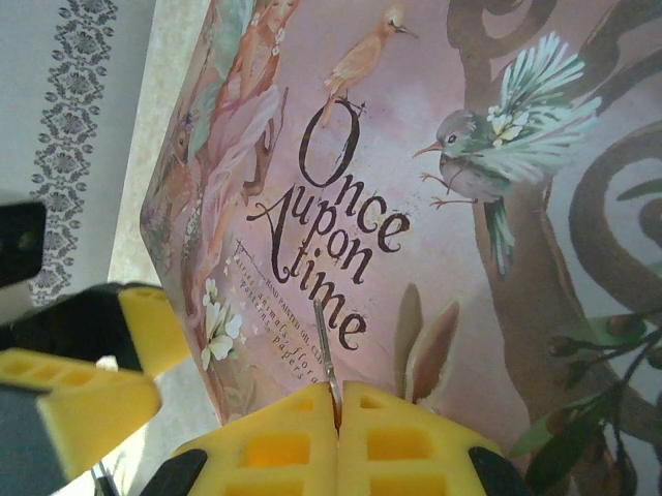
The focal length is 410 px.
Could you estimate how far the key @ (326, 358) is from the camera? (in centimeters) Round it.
The depth is 11 centimeters.
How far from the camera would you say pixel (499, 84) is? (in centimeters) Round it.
I'd say 8 centimeters.
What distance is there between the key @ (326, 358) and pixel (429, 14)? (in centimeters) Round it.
approx 9 centimeters
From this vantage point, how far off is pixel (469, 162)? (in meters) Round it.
0.09 meters.
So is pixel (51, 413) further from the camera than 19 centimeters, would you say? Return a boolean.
false
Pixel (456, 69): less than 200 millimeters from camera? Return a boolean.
true
